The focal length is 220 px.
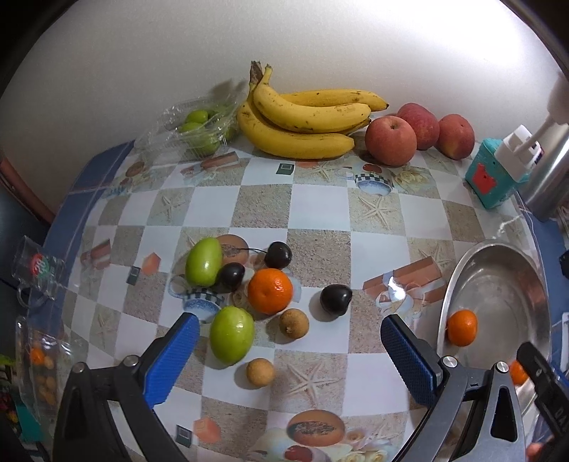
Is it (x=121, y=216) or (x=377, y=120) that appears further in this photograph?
(x=121, y=216)

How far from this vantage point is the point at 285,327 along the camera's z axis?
17.4cm

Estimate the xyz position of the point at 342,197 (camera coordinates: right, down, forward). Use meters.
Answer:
(0.064, -0.062, 0.245)

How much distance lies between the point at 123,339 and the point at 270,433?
19.9cm

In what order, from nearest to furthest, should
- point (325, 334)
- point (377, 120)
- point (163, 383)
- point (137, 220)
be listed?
1. point (163, 383)
2. point (325, 334)
3. point (377, 120)
4. point (137, 220)

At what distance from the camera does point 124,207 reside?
10.93 inches

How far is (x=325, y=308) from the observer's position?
185 mm

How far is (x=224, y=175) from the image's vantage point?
280 millimetres

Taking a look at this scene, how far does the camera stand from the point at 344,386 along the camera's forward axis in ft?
0.537

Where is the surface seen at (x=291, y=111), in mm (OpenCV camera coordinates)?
(4, -176, 238)

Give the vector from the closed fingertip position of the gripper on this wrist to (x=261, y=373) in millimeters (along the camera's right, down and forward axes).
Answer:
(-21, 66, 27)

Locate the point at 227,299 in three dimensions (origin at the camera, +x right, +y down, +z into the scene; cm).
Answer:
(-6.1, 4.9, 20.9)

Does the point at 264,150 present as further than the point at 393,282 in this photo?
Yes

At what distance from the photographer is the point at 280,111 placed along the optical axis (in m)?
0.239

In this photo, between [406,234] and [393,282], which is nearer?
[393,282]

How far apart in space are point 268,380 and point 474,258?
0.239m

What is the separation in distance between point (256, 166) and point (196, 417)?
0.311 metres

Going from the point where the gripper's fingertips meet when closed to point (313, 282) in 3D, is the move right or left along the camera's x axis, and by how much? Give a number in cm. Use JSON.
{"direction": "right", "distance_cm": 2.5}

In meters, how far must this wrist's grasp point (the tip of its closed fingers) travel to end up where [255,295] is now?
0.055

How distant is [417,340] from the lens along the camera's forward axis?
8.0 cm

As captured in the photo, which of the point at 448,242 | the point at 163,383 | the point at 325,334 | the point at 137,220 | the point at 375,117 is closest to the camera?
the point at 163,383

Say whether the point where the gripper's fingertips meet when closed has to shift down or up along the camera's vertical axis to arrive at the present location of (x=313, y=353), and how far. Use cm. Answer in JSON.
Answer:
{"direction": "down", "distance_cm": 5.8}

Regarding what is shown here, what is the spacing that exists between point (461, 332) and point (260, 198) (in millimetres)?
262

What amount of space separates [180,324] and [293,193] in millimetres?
200

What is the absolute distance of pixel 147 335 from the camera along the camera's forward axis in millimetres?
196

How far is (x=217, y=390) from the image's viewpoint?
169 mm

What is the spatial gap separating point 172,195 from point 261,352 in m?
0.239
